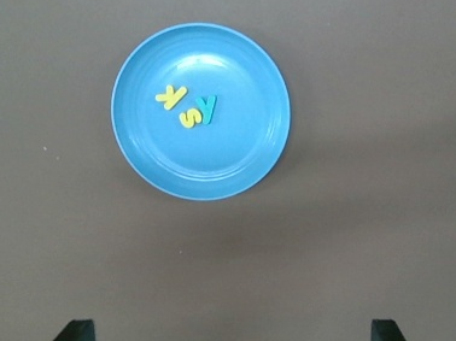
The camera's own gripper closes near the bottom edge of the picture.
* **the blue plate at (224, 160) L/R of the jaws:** left
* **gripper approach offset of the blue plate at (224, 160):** 38.4 cm
